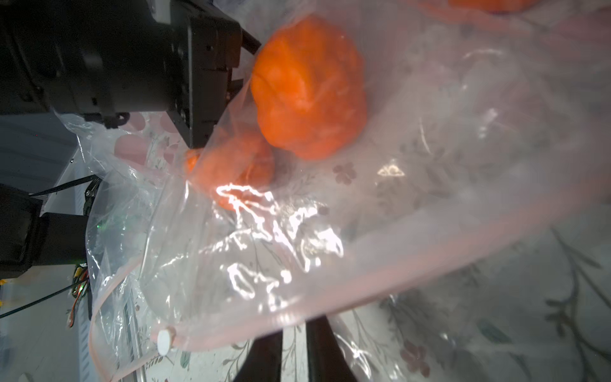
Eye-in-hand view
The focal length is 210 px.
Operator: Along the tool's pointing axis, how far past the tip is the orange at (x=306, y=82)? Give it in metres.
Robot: 0.048 metres
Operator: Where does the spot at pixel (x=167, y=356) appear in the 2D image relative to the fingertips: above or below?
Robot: below
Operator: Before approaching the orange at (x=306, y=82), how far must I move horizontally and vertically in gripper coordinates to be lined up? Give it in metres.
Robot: right 0.004 metres, then up 0.084 metres
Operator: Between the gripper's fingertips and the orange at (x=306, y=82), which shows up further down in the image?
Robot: the gripper's fingertips
